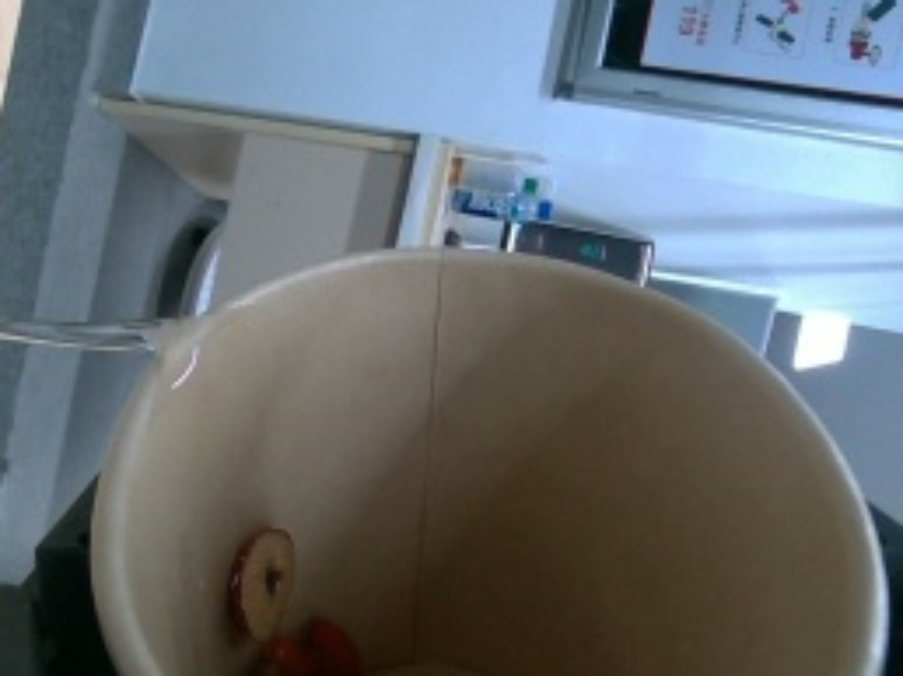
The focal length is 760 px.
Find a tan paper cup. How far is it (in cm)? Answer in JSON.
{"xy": [554, 485], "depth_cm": 11.8}
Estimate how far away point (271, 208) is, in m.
1.50
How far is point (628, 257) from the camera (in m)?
1.76
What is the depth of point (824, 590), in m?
0.07
